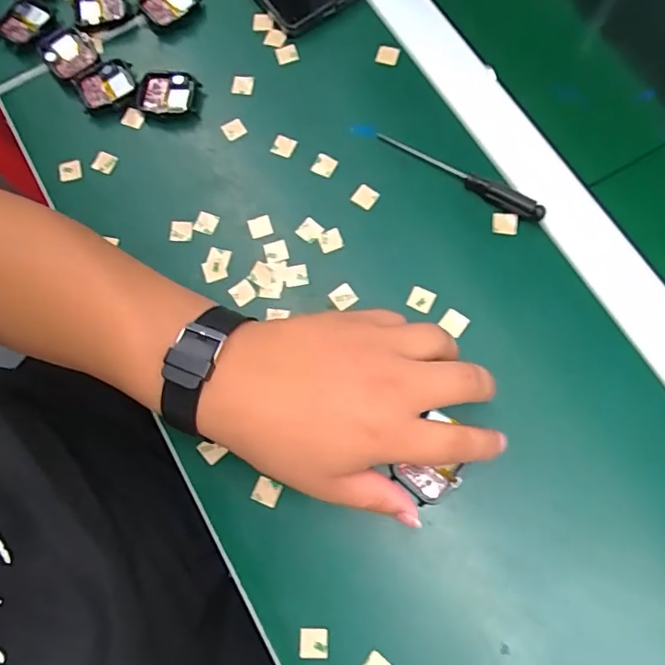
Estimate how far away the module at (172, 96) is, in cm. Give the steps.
Edge pixels: (136, 93), (198, 93)
True size ≈ 4.8 cm
Apparent size = 198 - 136 = 62 px
Focal length ≈ 530 px
Depth = focal length * true size / apparent size = 530 * 4.8 / 62 = 41.0 cm
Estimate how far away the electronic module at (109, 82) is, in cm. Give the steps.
Edge pixels: (78, 94), (134, 75)
True size ≈ 4.6 cm
Apparent size = sqrt((134 - 78)^2 + (94 - 75)^2) = 59 px
Depth = focal length * true size / apparent size = 530 * 4.6 / 59 = 41.3 cm
